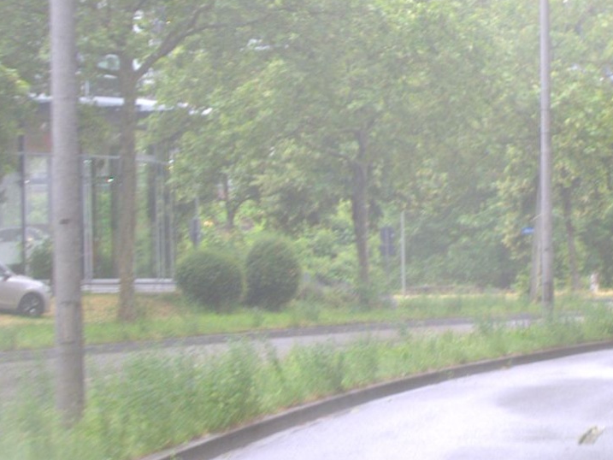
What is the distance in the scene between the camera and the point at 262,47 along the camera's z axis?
204ft

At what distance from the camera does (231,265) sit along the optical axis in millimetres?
77054

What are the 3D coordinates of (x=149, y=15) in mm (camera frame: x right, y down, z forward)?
(-3007, -4071, 56311)

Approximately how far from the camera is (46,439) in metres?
19.0

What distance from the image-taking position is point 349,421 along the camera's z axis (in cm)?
2859

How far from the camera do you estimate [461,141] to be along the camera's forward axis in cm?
7715

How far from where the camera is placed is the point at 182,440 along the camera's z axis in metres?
22.5

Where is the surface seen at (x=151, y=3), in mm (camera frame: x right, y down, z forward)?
(-3137, -4544, 59453)

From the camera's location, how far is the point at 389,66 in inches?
2720

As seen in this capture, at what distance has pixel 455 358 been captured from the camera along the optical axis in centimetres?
3974

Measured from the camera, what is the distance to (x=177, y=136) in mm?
73673
